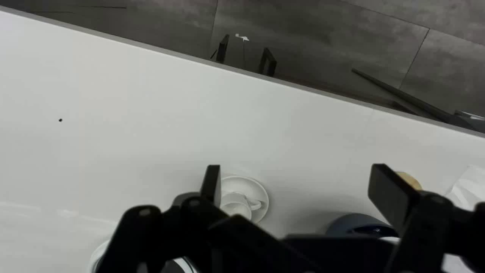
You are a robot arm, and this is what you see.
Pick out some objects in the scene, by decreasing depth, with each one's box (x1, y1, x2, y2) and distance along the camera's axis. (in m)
white saucer: [221, 176, 269, 223], 0.528 m
white plastic bag: [445, 165, 485, 210], 0.524 m

